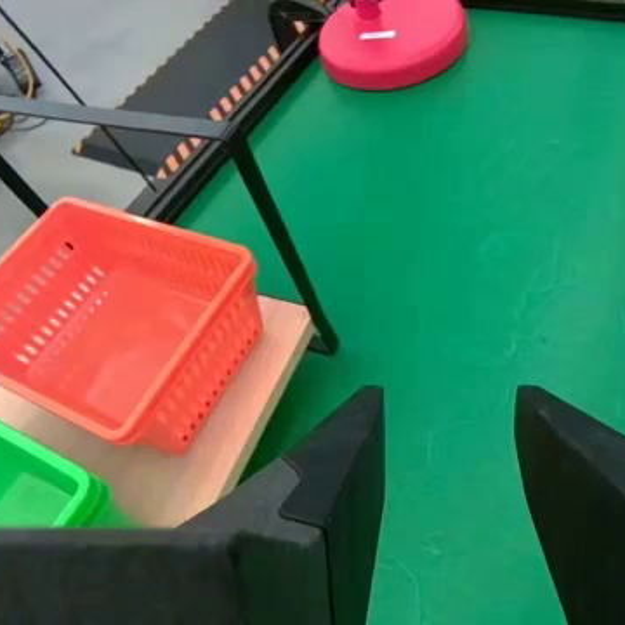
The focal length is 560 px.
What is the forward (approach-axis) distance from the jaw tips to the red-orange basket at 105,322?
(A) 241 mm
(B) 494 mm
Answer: A
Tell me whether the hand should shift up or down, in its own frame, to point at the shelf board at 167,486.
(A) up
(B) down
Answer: B
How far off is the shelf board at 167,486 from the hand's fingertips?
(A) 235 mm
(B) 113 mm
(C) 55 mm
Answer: A
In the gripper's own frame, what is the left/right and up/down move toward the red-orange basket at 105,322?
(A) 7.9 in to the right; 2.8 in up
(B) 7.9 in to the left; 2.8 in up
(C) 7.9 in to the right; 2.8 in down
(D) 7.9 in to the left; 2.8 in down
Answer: D
